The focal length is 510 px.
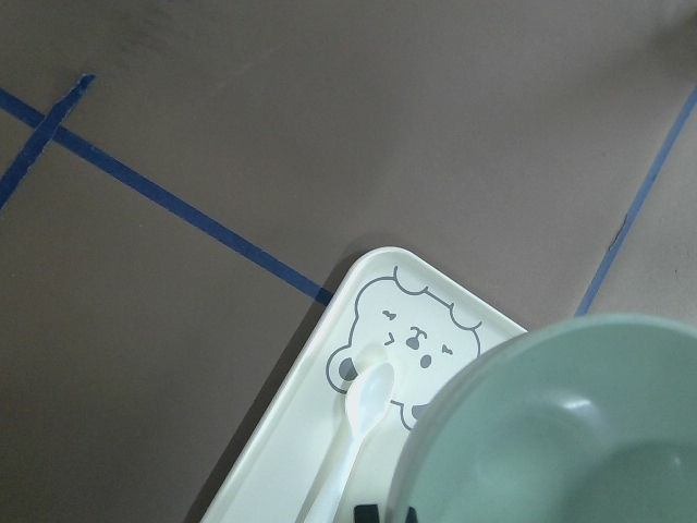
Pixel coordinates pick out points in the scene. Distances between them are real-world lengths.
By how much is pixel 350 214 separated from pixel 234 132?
0.095 metres

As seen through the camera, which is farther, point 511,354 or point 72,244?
point 72,244

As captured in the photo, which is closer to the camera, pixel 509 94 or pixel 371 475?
pixel 371 475

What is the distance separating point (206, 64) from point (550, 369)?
0.890 ft

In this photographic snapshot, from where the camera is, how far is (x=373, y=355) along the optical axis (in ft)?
1.200

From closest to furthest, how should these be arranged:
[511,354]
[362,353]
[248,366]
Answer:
[511,354] < [248,366] < [362,353]

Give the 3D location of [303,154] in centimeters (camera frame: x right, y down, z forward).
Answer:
(-3.1, -7.6, 34.7)

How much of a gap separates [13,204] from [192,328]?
0.414 feet

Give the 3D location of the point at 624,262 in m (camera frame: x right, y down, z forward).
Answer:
(0.239, -0.002, 0.439)

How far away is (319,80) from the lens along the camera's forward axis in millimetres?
348

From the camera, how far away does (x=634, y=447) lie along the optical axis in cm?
20.1

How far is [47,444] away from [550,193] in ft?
1.309

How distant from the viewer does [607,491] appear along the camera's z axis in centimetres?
20.1

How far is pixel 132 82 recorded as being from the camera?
12.26 inches

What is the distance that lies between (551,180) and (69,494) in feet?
1.344

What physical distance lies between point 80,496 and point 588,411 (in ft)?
0.977

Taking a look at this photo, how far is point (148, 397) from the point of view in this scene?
0.322 meters

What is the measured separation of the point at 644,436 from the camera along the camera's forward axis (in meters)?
0.200

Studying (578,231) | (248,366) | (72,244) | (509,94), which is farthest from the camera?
(578,231)

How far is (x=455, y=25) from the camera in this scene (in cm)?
37.8

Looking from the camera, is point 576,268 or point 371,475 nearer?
point 371,475

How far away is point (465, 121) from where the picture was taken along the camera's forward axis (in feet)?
1.261

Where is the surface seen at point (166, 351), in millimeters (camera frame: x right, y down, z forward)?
(-117, 56, 324)
